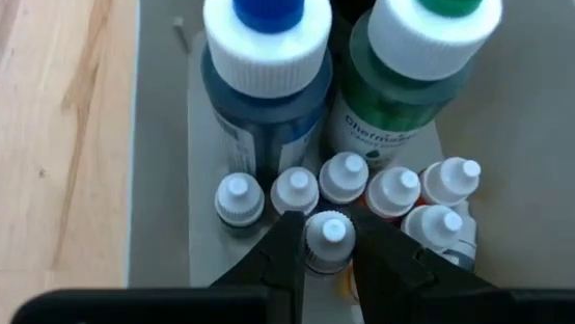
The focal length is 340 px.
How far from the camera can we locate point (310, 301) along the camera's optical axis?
140 millimetres

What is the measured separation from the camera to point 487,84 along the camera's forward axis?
13.6cm

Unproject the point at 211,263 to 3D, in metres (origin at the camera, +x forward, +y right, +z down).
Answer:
(0.144, -0.032, 0.043)

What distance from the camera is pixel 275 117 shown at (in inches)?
3.49

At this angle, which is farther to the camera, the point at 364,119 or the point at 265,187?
the point at 265,187

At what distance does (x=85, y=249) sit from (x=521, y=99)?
18.2cm

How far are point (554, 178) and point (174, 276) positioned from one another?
134 millimetres

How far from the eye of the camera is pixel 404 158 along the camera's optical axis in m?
0.16

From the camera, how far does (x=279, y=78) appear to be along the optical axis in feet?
0.25

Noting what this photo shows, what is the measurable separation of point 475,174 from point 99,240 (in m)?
0.15

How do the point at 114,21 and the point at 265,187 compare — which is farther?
the point at 114,21

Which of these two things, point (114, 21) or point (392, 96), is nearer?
point (392, 96)

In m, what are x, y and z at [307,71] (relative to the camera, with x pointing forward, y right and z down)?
(0.078, 0.005, -0.021)

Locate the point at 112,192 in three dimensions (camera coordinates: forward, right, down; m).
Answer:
(0.153, -0.078, 0.014)

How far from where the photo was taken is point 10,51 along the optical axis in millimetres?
175

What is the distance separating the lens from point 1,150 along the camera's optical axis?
0.516 feet

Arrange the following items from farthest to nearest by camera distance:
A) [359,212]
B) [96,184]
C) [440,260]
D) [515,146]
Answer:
[96,184] → [515,146] → [359,212] → [440,260]

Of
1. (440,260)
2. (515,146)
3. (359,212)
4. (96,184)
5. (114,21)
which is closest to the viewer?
(440,260)

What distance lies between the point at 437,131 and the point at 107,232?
0.531 feet

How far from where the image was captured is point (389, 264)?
0.227 ft

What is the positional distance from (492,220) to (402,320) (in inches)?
3.67

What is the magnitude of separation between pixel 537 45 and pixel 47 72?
0.21 meters

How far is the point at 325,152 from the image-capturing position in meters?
0.15
